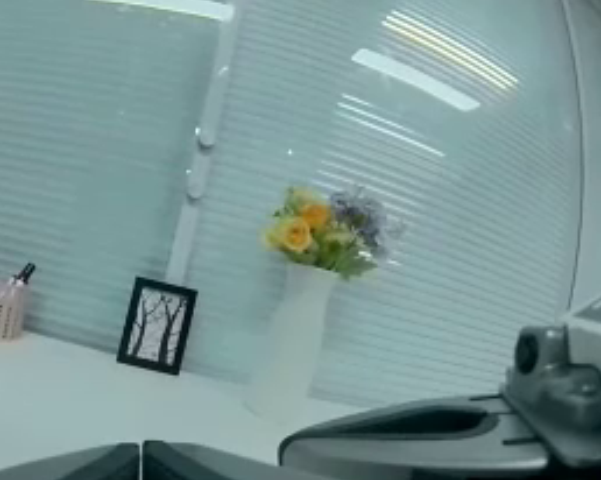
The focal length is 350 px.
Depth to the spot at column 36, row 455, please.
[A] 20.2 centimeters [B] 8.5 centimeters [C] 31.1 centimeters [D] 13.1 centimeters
[A] 20.2 centimeters
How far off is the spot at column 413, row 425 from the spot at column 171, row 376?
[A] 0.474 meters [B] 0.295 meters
[A] 0.474 meters
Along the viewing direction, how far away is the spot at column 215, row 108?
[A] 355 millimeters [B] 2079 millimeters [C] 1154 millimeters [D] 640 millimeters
[D] 640 millimeters
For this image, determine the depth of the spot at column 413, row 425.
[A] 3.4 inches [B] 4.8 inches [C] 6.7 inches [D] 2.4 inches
[C] 6.7 inches
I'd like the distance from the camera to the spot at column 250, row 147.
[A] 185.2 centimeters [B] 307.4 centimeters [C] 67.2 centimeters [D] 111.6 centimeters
[C] 67.2 centimeters
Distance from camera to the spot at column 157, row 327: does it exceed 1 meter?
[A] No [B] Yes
[A] No
